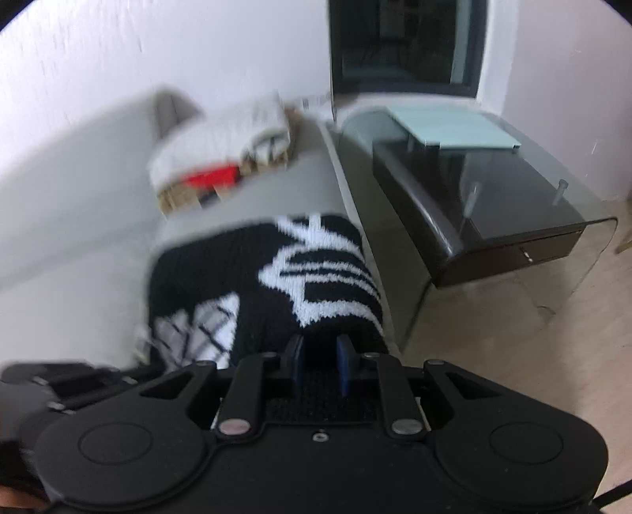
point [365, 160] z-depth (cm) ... 54.9
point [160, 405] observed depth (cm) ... 5.9
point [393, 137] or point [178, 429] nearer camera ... point [178, 429]
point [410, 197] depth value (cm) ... 40.7
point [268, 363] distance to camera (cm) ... 9.2
